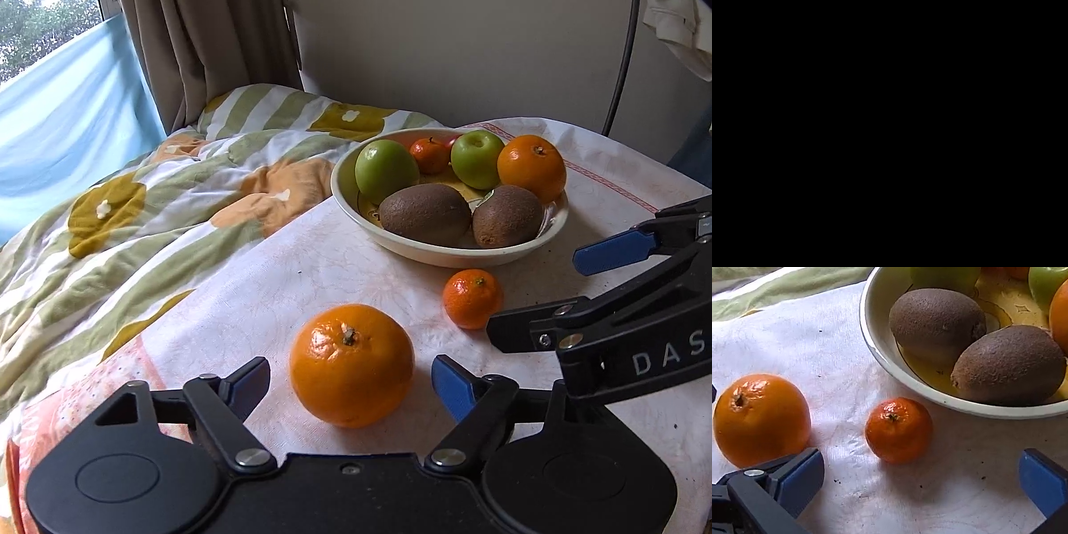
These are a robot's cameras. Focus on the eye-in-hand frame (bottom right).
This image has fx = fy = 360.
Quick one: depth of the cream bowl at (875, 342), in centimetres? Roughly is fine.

The cream bowl at (875, 342) sits about 22 cm away.

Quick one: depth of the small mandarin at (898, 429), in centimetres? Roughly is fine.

The small mandarin at (898, 429) sits about 18 cm away.

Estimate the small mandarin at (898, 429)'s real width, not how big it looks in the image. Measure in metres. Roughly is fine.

Probably around 0.04 m.

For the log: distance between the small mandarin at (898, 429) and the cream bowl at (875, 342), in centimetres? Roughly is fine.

It's about 6 cm.

